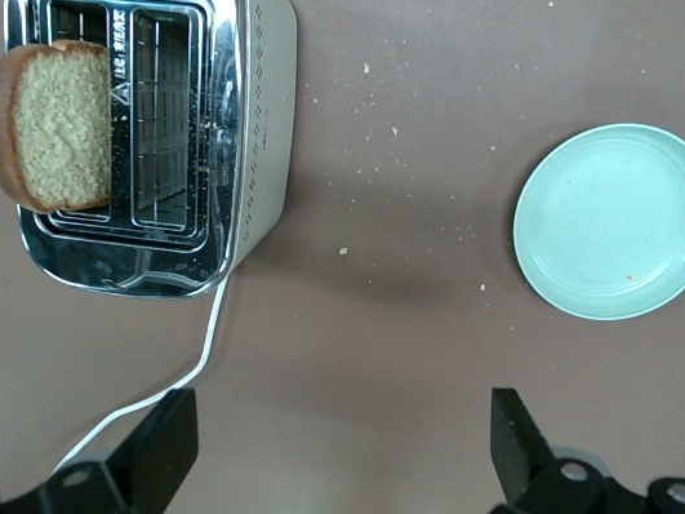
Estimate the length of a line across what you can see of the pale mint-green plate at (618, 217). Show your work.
True span ≈ 20.0 cm
Opposite edges: (616, 124), (616, 319)
Span in pixels = 319 − 124 = 195 px
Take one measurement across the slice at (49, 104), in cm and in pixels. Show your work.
True span ≈ 9.8 cm
Opposite edges: (49, 45), (49, 212)
Span in pixels = 212 − 45 = 167 px
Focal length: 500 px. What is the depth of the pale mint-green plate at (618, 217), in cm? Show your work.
Depth = focal length × true span ÷ span in pixels = 500 × 20.0 ÷ 195 = 51.3 cm
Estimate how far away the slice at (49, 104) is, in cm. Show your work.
Depth = focal length × true span ÷ span in pixels = 500 × 9.8 ÷ 167 = 29.3 cm
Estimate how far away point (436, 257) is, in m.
0.521
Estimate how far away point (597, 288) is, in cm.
51.8
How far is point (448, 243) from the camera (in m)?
0.517
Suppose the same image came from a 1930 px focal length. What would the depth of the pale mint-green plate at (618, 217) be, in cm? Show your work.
Depth = focal length × true span ÷ span in pixels = 1930 × 20.0 ÷ 195 = 197.9 cm
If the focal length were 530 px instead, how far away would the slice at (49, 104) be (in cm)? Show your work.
Depth = focal length × true span ÷ span in pixels = 530 × 9.8 ÷ 167 = 31.1 cm
